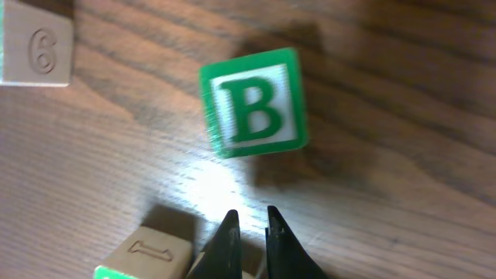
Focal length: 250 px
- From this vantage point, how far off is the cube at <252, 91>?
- 7.6 centimeters
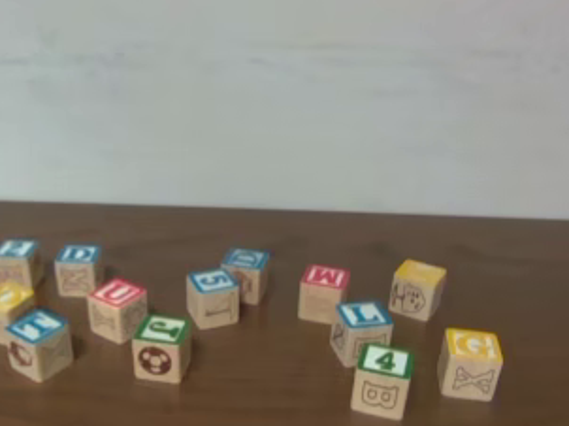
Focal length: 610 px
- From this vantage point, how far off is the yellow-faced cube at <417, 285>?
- 43.9 centimeters
